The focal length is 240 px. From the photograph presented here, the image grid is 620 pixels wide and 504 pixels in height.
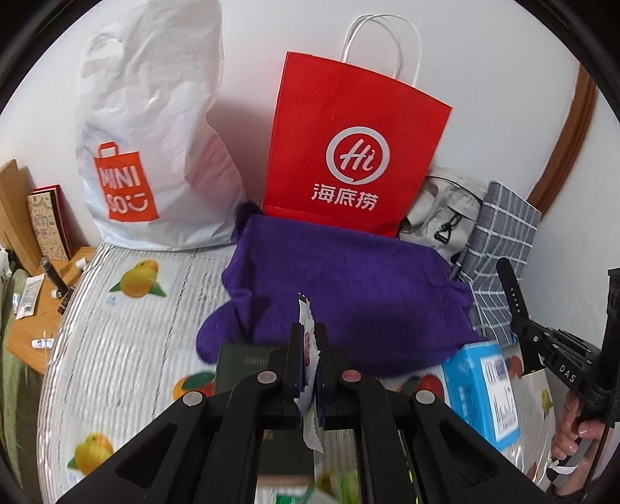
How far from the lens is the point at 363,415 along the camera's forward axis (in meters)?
0.054

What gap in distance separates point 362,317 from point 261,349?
0.163 m

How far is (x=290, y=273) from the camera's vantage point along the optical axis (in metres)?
0.324

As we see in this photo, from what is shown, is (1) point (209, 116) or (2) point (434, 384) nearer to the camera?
(2) point (434, 384)

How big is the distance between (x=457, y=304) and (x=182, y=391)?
0.392 m

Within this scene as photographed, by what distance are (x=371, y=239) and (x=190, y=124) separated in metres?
0.305

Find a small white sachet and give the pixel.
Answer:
(307, 346)

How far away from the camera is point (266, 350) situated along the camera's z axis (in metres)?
0.188

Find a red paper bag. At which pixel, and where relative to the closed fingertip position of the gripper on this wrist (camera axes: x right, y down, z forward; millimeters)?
(354, 155), offset (63, -181, 147)

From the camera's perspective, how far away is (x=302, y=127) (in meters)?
0.251

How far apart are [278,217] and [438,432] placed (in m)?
0.334

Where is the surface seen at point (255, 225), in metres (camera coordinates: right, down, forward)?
(-0.072, -0.061, 0.329)

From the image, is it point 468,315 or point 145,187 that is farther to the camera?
point 468,315

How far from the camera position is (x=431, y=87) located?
0.278 m

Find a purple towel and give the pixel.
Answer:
(348, 294)

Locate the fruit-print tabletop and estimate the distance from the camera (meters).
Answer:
(128, 342), 0.207 meters

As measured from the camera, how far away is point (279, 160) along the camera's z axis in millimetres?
286

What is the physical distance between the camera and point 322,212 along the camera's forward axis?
0.347 meters

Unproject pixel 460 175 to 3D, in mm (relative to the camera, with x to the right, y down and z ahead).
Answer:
(255, -154, 310)

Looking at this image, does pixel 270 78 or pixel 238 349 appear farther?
pixel 270 78

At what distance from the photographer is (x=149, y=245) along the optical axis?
28.1 centimetres
